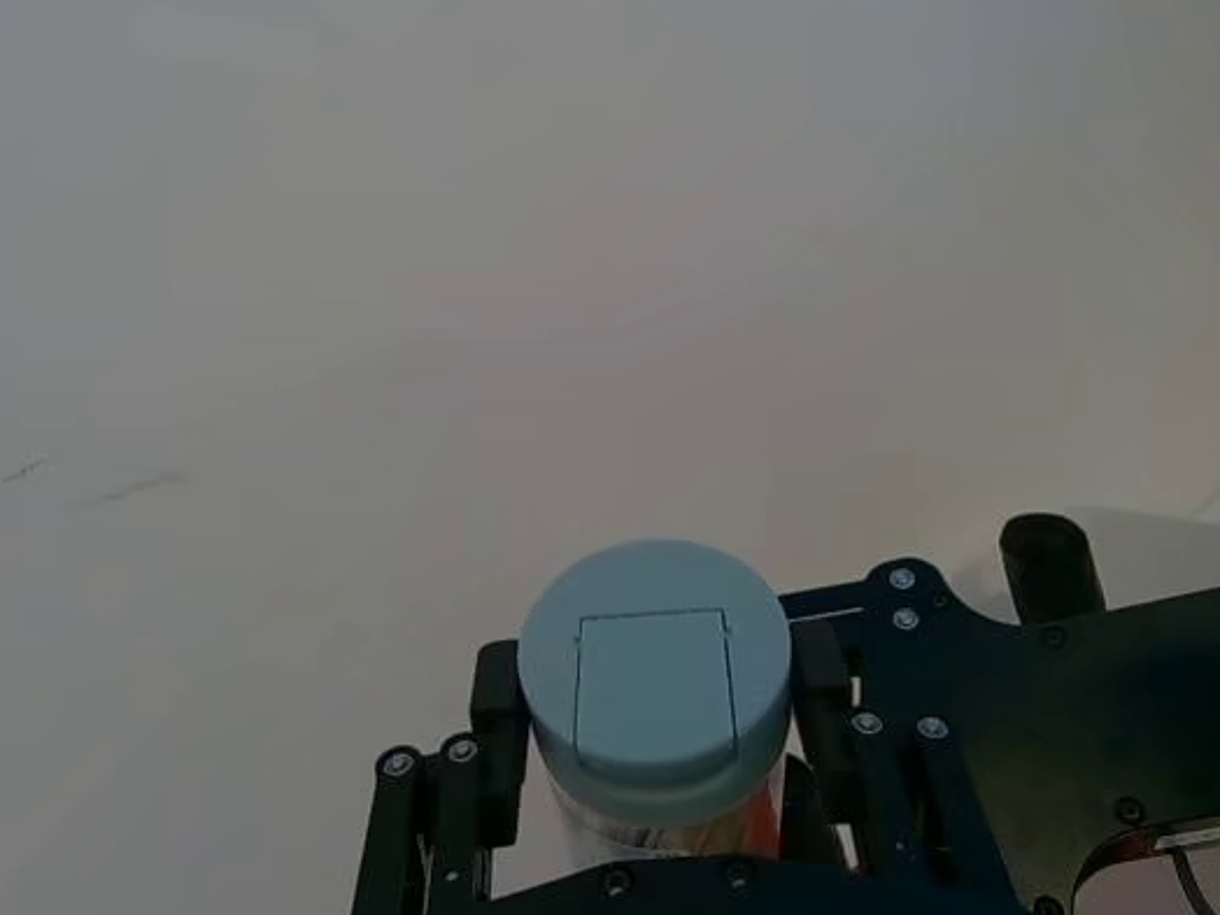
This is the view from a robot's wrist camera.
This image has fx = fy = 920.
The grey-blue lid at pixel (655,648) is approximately 1.9 in in width.
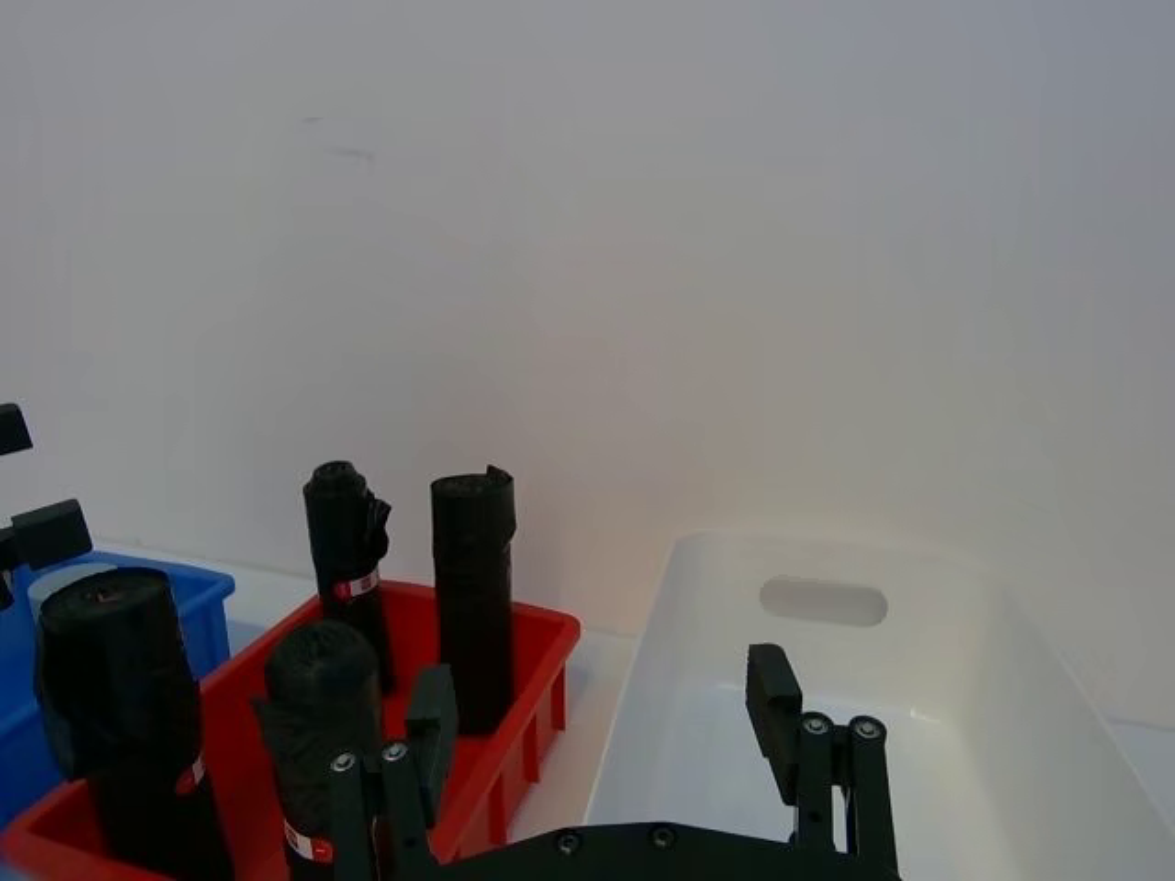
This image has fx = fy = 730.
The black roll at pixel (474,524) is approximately 1.7 in in width.
